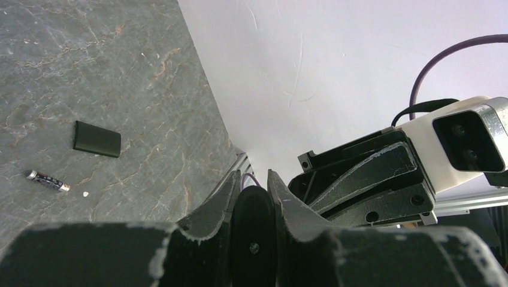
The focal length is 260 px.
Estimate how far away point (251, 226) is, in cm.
8.6
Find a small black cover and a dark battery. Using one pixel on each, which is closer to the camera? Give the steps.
Small black cover: at (97, 140), depth ≈ 35.5 cm
Dark battery: at (36, 176), depth ≈ 27.4 cm
Comparison: 27.4 < 35.5
Answer: dark battery
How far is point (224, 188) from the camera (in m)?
0.115
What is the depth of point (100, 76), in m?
0.389
